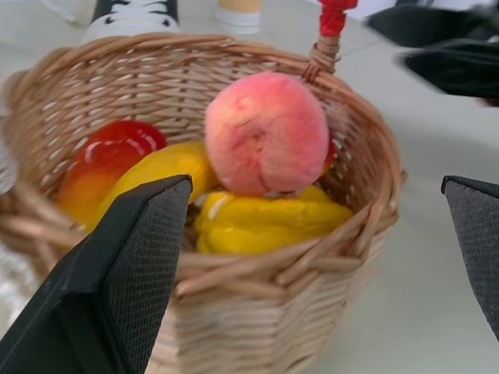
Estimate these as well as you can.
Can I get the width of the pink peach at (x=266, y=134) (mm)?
63
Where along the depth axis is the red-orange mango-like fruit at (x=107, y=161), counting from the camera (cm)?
20.9
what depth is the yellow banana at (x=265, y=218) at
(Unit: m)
0.189
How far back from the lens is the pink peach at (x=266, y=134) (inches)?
7.1
